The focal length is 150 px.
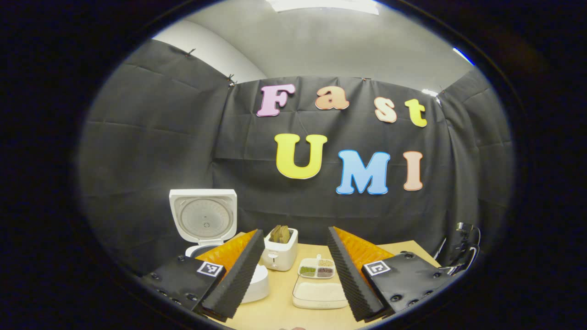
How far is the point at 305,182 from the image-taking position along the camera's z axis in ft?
3.129

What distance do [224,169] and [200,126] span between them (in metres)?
0.443

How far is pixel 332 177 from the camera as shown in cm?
92.5

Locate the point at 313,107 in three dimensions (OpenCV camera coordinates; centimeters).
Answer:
(14.7, -49.8, 99.0)

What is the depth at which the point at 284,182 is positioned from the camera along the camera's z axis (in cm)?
97.6

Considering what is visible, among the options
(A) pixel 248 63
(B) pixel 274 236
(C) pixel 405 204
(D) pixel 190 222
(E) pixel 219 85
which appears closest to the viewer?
(D) pixel 190 222

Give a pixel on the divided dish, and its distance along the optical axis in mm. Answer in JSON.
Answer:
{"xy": [316, 269], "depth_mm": 528}

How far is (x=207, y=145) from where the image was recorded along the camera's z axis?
3.297 feet

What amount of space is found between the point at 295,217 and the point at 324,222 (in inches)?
7.94

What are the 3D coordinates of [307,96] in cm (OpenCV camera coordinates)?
(10.1, -62.0, 100.9)

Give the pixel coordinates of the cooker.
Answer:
[257,284]

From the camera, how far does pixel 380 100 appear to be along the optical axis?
883 millimetres

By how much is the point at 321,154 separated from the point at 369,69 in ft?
7.897

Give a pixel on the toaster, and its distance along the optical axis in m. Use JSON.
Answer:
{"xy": [279, 252], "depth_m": 0.523}

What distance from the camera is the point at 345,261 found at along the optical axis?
0.261 ft

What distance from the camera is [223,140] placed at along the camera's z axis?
3.552 feet

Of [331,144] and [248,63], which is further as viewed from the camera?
[248,63]

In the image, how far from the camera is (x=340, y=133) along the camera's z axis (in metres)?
0.937

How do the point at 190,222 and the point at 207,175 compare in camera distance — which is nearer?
the point at 190,222

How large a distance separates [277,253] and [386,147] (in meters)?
0.981

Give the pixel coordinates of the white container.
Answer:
(318, 293)
